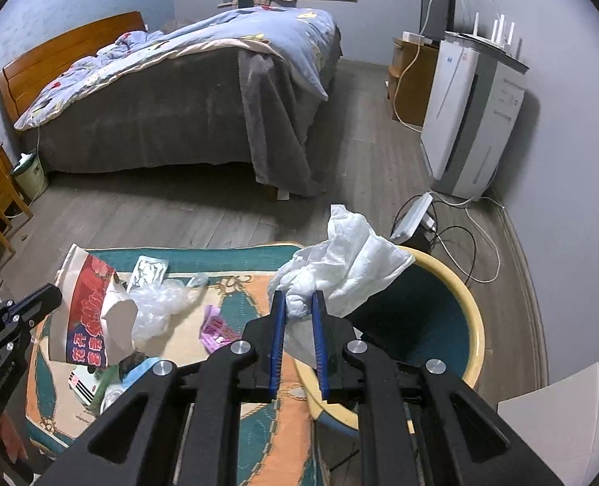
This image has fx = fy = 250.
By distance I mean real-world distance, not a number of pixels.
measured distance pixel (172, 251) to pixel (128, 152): 684 mm
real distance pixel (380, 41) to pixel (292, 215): 2704 mm
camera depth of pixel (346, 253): 124 mm
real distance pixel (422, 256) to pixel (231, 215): 591 mm
